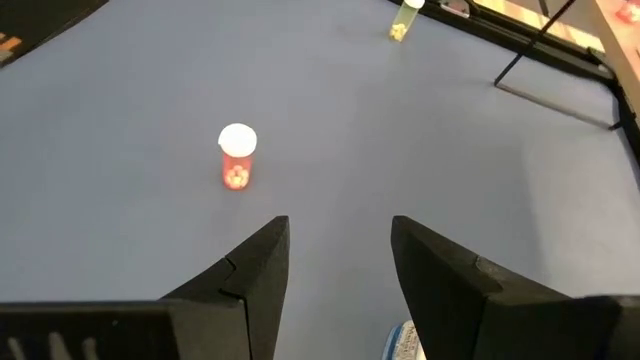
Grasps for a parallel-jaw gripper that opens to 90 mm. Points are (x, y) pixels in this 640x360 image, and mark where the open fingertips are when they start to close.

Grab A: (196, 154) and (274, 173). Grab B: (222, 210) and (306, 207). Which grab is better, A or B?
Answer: A

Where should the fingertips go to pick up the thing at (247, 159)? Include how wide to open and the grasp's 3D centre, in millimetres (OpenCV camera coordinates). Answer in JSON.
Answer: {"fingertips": [[206, 159], [266, 163]], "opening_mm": 47, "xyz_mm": [-65, -13, 265]}

